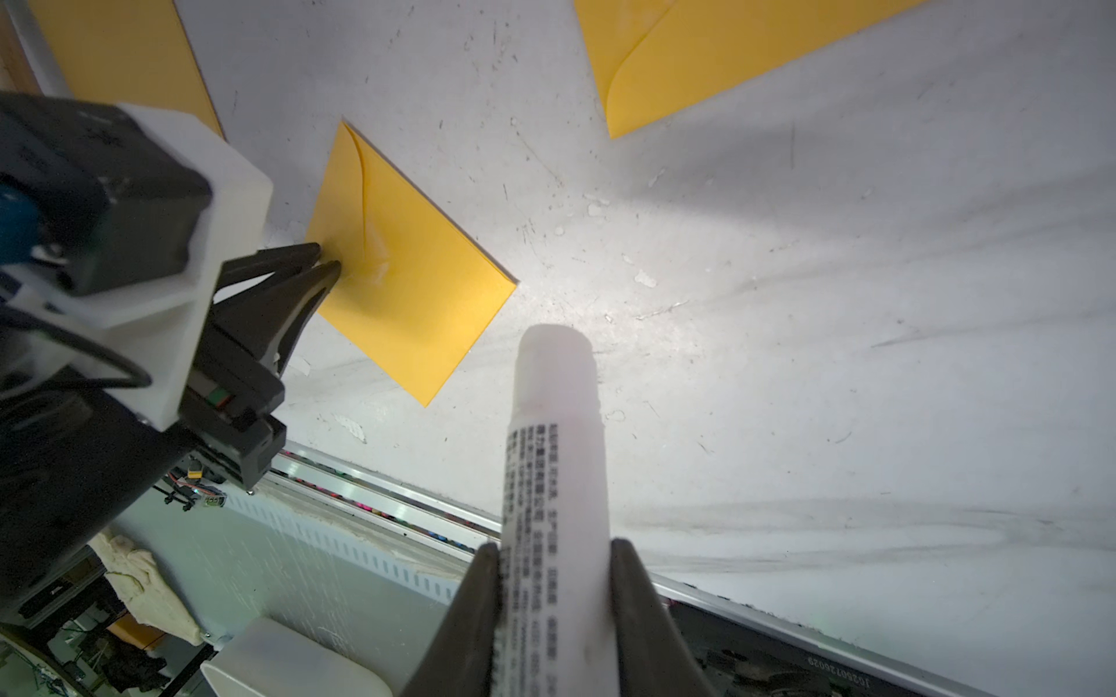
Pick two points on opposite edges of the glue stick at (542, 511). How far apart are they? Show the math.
Actual span ~ 2.2 cm
Edge pixels: (503, 511), (607, 511)
Span in the image = 607 - 503 = 104 px
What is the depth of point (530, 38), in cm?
14.8
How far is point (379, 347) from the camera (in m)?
0.243
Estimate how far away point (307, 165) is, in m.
0.203
